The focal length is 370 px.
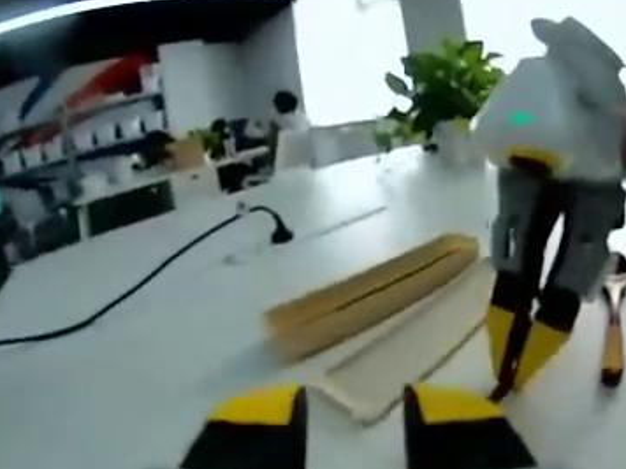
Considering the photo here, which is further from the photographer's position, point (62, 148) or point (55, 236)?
point (62, 148)

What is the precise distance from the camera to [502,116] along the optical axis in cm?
14.0

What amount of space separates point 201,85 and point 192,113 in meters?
0.45

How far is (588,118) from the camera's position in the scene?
0.12 metres

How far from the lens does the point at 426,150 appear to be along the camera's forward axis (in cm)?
132.8

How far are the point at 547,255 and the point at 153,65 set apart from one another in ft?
16.96

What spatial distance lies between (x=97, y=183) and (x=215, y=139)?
111.3 cm

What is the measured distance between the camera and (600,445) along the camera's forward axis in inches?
4.71

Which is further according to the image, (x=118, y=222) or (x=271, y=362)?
(x=118, y=222)

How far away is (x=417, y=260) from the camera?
0.37 metres

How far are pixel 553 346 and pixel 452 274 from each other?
172mm

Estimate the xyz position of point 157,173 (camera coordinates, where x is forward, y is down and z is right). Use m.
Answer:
(2.840, -0.495, -1.305)

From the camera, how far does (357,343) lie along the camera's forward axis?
273 mm

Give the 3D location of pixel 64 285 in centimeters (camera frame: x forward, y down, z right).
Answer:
(53.6, 9.1, -44.2)

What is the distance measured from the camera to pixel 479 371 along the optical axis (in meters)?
0.21

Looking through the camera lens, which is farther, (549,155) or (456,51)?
(456,51)

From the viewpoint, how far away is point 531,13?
182.1cm
